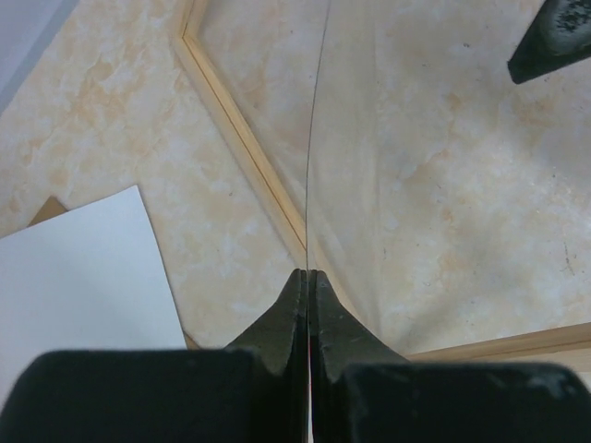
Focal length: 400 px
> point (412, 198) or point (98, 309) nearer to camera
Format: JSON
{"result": "point (412, 198)"}
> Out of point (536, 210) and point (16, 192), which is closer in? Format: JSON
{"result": "point (536, 210)"}
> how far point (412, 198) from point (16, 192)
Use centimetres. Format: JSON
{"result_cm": 48.1}
